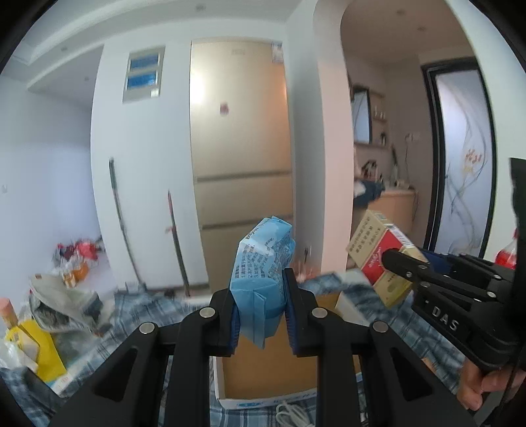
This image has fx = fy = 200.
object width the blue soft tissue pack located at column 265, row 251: 27 mm
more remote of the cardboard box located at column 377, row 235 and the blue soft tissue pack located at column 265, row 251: the cardboard box
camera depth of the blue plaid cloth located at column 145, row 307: 333 mm
